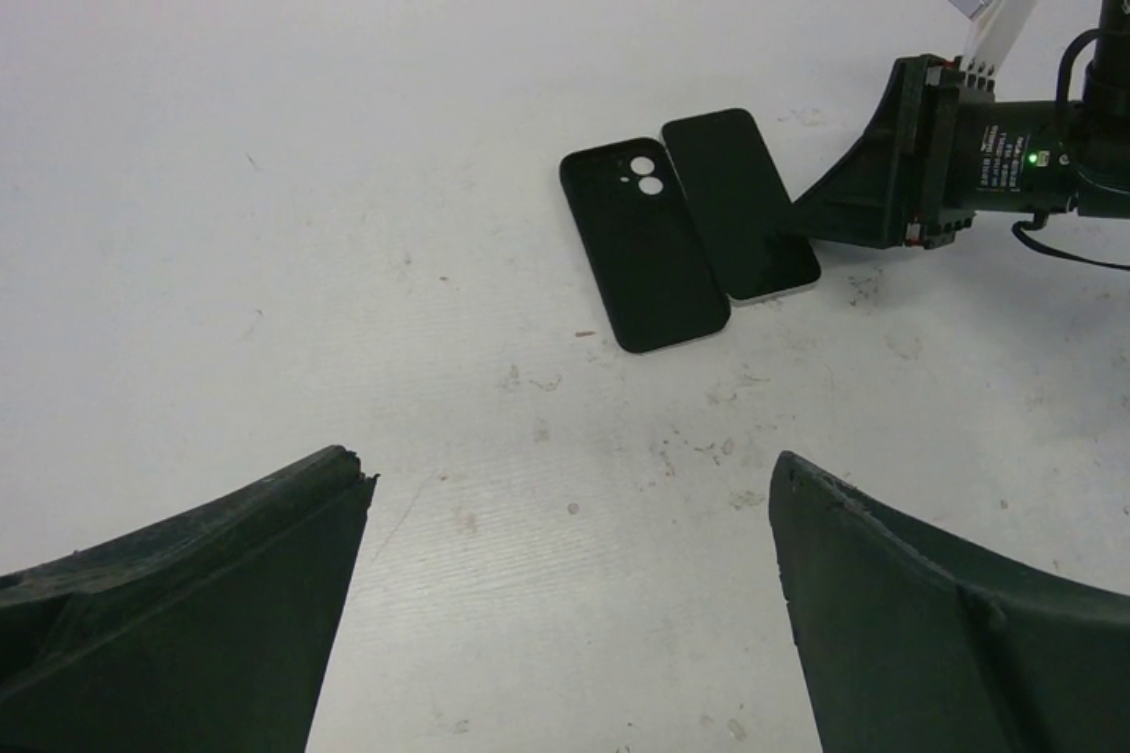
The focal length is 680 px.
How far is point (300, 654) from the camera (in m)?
0.12
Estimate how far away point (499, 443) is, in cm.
40.1
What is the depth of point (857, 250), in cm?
46.2
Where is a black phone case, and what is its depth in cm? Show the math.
Position in the image: (664, 298)
Edges: (591, 262), (693, 226)
Span in pixels = √((693 - 591)² + (262 - 226)²) = 108 px
Actual span ≈ 7.4 cm
Distance = focal length × actual span / span in pixels = 680 × 7.4 / 108 = 46.6 cm
